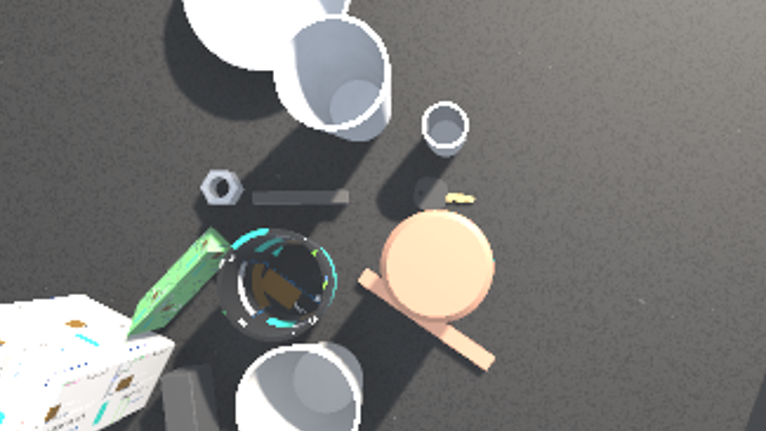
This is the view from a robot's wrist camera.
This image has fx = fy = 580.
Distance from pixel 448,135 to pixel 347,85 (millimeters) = 89
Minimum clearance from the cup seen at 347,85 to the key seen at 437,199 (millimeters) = 48
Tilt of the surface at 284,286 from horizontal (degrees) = 0
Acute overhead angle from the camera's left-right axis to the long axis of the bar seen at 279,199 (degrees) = 1
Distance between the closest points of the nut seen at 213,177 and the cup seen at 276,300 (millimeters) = 46
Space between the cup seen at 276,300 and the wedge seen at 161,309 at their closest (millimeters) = 19
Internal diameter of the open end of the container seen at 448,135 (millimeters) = 28
